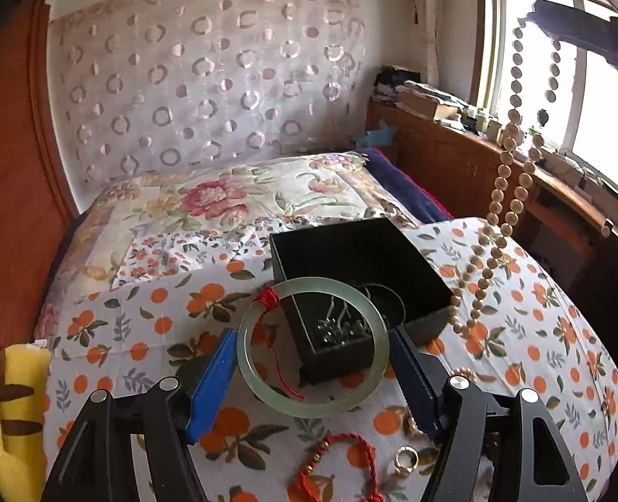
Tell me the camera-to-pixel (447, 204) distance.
approximately 145 cm
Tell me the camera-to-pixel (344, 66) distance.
approximately 163 cm
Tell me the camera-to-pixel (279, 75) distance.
approximately 156 cm
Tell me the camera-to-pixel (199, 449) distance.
approximately 14 cm
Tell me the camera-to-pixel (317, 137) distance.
approximately 194 cm
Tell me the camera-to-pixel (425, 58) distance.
approximately 146 cm
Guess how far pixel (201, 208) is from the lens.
approximately 90 cm
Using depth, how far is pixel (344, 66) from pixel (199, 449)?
approximately 218 cm
